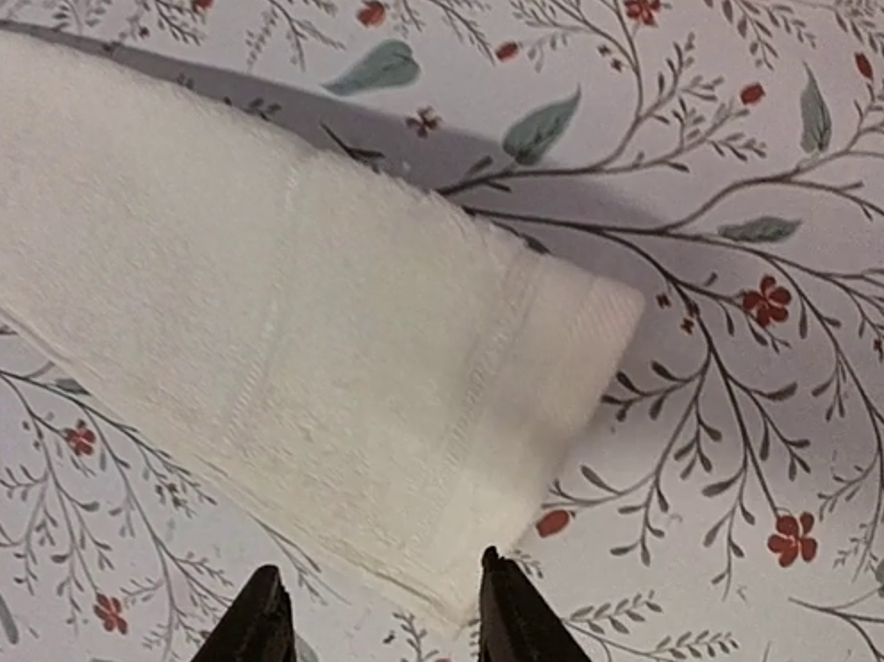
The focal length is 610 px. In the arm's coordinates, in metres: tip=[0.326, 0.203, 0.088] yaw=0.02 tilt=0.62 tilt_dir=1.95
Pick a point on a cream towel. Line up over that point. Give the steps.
Cream towel: at (372, 366)
Where the gripper would land: (456, 485)
Offset right in the image ≈ -0.026 m
Offset up in the image ≈ 0.038 m
Image right, in the arm's axes = (cos(yaw), sin(yaw)) = (cos(0.02), sin(0.02)) = (1.000, 0.020)
Image up, in the arm's axes = (-sin(yaw), cos(yaw)) = (-0.020, 1.000)
Move = offset right × image right + offset up × image up = -0.026 × (1.000, 0.020) + 0.038 × (-0.020, 1.000) = (-0.027, 0.037) m
Target = tip + move = (0.326, 0.203) + (-0.027, 0.037) = (0.299, 0.240) m
Distance to move = √((-0.027)² + 0.037²) = 0.046 m
Lined up before the move (within 0.02 m)? 0.046 ≥ 0.02, so no
